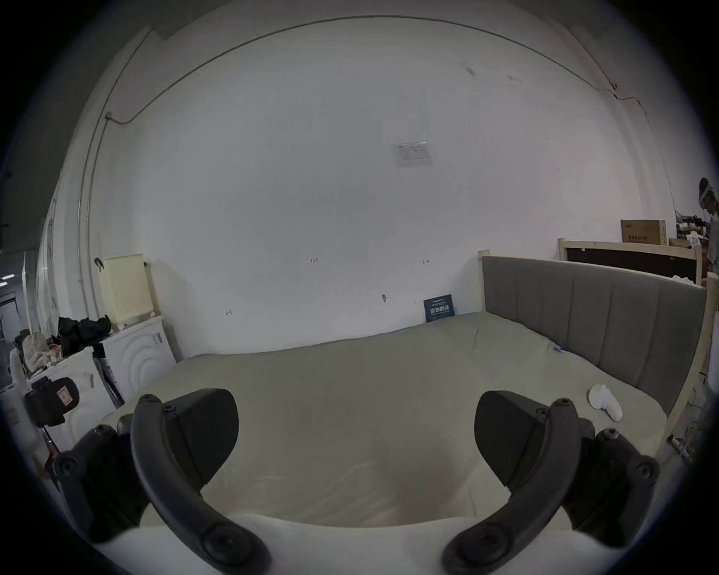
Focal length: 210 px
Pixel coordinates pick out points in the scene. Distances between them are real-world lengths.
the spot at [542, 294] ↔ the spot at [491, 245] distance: 24.7 inches.
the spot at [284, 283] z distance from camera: 46.1 inches.
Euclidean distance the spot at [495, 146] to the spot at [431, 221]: 30.7 inches.
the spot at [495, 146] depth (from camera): 40.7 inches.
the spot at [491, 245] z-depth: 44.8 inches.
